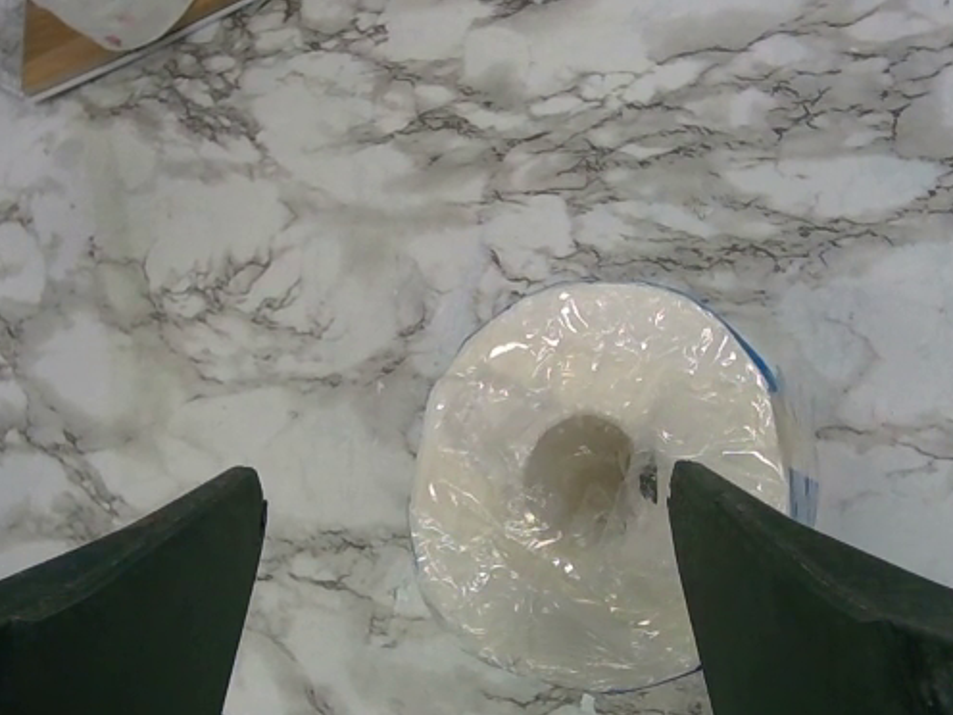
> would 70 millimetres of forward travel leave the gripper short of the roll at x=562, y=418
No
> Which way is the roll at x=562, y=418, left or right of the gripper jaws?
Right
